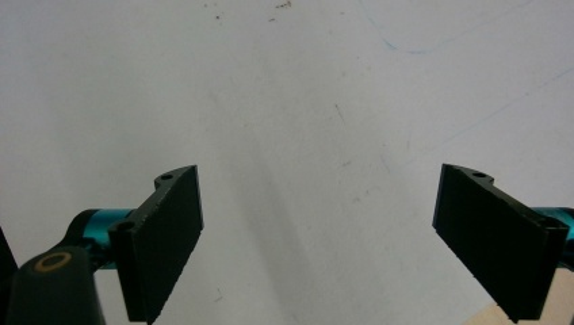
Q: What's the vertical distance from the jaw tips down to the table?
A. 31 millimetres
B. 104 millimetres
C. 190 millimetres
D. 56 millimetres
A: B.
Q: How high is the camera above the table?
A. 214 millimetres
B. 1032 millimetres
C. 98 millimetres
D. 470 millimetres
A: A.
